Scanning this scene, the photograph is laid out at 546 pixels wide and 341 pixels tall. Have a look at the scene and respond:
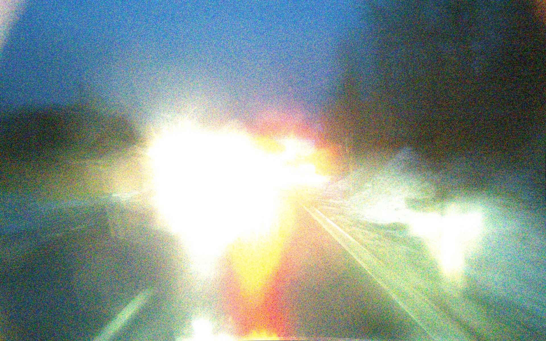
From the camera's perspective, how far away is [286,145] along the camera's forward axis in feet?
131

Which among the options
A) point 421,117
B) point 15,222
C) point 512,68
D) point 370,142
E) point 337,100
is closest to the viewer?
point 512,68

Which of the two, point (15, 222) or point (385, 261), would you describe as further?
point (15, 222)

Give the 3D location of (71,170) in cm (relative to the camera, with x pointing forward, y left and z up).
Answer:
(2003, 897, -10)

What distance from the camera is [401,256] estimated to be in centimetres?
745

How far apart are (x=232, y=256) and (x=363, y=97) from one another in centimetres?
2053

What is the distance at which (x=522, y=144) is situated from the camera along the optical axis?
1207cm

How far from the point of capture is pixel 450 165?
1570cm

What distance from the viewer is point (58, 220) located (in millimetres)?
15288

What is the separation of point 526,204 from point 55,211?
16.4m

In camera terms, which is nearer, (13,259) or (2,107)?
(13,259)

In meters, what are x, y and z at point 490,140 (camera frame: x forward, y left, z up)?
(13.87, -6.43, 0.78)

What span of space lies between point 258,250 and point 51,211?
42.0 ft

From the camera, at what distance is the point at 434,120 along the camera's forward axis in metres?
18.7

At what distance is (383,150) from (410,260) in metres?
18.0

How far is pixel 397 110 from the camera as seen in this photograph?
2294cm

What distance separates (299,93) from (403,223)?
18.3 metres

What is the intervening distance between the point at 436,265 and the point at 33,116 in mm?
40500

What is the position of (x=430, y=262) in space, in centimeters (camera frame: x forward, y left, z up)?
(698, -233, -138)

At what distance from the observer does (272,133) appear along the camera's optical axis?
39954 millimetres

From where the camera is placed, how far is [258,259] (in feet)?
24.9

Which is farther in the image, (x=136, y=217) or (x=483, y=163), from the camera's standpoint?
(x=136, y=217)

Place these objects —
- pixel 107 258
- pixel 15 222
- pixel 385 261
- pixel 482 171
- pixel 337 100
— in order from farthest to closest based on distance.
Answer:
pixel 337 100
pixel 15 222
pixel 482 171
pixel 107 258
pixel 385 261
